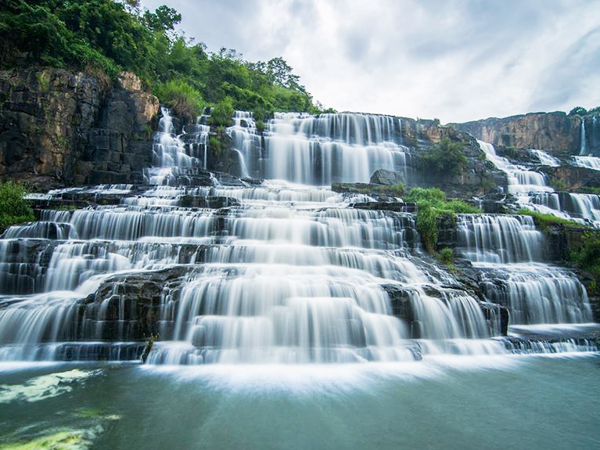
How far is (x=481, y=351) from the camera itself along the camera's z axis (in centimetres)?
801

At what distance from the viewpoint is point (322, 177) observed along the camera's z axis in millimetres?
23590

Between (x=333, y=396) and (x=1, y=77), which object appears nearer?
(x=333, y=396)

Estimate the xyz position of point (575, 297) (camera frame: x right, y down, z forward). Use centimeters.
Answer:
(840, 222, 1087)

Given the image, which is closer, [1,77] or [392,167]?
[1,77]

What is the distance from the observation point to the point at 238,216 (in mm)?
12886

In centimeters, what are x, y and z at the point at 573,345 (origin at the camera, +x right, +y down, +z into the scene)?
(640, 283, 835)

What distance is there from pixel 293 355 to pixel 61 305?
195 inches

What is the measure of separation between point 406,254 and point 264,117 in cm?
1861

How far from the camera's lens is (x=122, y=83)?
813 inches

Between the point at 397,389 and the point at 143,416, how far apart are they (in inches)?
157

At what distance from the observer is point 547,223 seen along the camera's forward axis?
1383cm

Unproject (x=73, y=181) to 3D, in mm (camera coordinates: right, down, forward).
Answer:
(-11410, -2162, 17453)

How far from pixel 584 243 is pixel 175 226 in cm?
1489

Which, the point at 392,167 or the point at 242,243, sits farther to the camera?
the point at 392,167

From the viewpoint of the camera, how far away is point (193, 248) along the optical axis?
10.3m

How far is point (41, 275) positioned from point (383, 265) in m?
9.33

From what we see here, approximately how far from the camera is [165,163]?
1980 cm

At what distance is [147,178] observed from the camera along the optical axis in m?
18.3

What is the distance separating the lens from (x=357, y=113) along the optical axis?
2781cm

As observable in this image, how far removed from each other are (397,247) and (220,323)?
7.39 metres

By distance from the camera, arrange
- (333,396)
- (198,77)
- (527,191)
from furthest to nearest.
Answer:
(198,77)
(527,191)
(333,396)

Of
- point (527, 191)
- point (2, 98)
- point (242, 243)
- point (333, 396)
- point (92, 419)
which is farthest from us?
point (527, 191)
